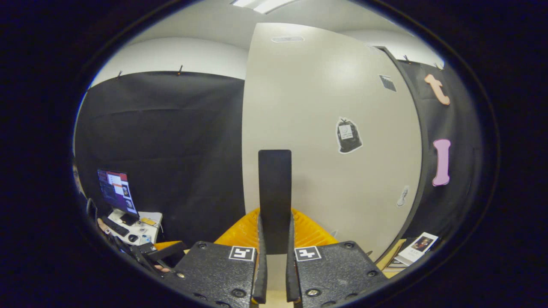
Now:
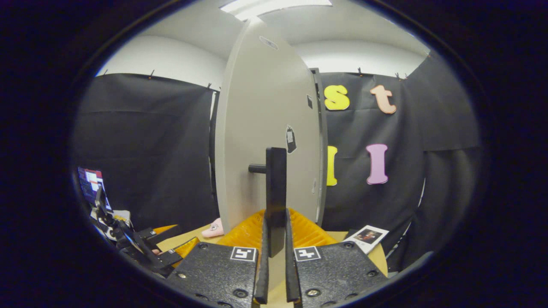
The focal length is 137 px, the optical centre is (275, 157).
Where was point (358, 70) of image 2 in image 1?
[405, 58]
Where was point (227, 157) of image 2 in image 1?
moved
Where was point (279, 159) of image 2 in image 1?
moved
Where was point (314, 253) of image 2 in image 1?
on the gripper
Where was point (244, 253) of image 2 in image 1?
on the gripper
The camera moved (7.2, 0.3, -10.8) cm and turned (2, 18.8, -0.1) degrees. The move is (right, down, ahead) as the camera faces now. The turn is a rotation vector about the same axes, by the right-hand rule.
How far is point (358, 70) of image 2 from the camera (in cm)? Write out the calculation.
Match in image 1: (405, 58)
Lens distortion: too large to triangulate
Estimated depth ≈ 74.0 cm
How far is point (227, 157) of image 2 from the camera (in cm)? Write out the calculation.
Match in image 1: it moved, so can't triangulate
Estimated depth ≈ 10.6 cm
